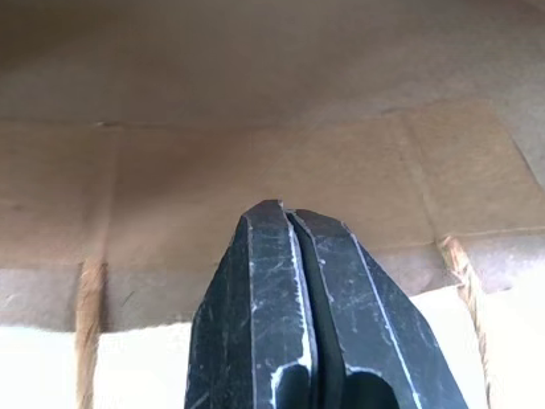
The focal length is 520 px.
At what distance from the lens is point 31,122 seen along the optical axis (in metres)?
0.15

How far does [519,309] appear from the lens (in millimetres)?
118

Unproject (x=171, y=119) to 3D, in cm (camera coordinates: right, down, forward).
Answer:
(-3.0, -2.5, 15.4)

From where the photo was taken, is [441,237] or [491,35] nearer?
[441,237]

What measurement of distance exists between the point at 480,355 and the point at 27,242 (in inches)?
3.99

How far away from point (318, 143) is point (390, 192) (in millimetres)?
26

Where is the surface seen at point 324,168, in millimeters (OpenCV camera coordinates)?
(14, -10, 145)

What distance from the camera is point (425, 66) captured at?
180mm

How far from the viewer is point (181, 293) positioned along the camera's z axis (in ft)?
0.38

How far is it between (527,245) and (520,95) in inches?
2.48

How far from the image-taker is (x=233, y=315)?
0.07 metres

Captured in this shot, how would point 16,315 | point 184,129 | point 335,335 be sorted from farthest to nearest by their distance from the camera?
point 184,129, point 16,315, point 335,335

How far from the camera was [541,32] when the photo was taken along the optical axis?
0.20 metres

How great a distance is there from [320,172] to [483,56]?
87 millimetres

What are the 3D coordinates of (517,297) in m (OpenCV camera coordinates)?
(0.054, 0.020, 0.120)

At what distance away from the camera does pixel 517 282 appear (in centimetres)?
12.2

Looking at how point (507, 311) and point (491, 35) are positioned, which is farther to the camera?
point (491, 35)

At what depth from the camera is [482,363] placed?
108mm

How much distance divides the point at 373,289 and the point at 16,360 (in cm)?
7.2

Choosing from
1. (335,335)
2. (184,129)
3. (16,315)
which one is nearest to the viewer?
(335,335)

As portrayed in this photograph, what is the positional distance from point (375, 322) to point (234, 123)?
98 millimetres

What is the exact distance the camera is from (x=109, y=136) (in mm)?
146

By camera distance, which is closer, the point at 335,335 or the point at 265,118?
the point at 335,335
